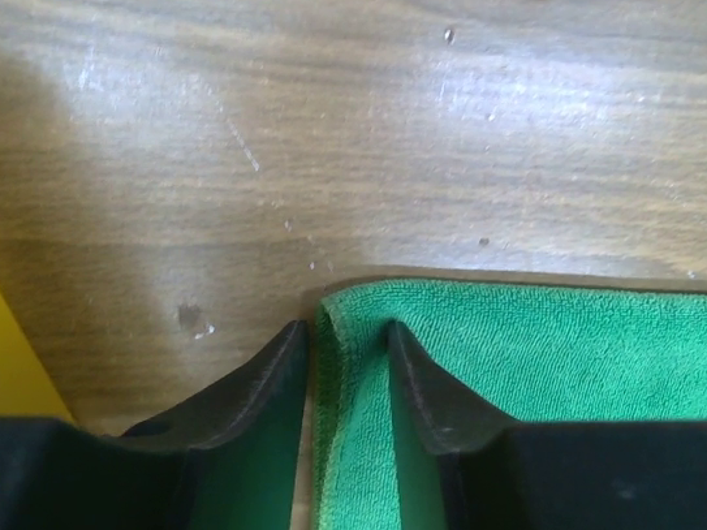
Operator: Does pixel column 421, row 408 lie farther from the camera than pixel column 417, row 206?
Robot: no
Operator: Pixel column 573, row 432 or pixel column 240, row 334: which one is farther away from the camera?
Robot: pixel column 240, row 334
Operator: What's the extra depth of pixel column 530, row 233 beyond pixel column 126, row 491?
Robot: around 10.7 centimeters
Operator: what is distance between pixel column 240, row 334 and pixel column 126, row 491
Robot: around 10.5 centimeters
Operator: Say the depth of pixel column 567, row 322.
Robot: around 15.9 centimeters
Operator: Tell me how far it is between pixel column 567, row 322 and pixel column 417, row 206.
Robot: around 6.2 centimeters
